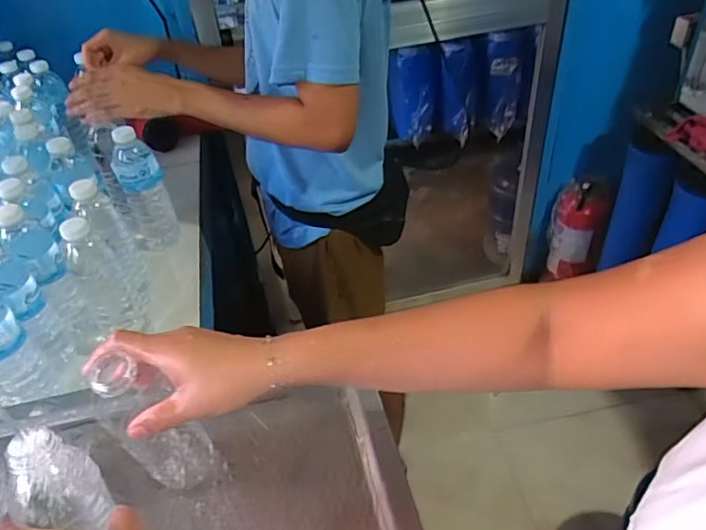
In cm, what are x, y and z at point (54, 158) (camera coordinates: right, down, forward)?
(-43.2, -15.5, 78.4)

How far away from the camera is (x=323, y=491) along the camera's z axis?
535mm

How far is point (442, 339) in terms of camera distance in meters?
0.417

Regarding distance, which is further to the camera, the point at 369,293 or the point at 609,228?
the point at 609,228

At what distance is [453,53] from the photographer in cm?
219.6

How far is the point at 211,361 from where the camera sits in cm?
40.3

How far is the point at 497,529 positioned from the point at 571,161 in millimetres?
1099

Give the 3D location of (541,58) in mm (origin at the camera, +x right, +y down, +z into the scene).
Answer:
(531, -582, 1526)

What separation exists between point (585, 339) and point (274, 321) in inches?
56.58

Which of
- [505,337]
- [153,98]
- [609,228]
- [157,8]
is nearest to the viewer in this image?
[505,337]

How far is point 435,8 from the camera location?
124.3 centimetres

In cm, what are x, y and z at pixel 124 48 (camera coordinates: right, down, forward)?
(-38.4, -36.3, 91.1)

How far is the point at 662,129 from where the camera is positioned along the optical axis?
1.406m

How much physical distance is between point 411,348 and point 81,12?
1109 mm

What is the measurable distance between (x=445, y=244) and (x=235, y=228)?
3.266ft

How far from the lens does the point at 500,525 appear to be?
138.1 centimetres

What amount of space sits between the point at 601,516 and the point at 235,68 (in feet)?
4.460

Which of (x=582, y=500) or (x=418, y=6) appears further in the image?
(x=582, y=500)

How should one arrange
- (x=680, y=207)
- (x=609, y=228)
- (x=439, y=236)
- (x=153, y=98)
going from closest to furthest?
1. (x=153, y=98)
2. (x=680, y=207)
3. (x=609, y=228)
4. (x=439, y=236)

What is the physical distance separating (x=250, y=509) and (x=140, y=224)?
51.0 cm

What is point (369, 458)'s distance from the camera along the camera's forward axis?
1.816 ft

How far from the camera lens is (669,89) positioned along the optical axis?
1.387 meters
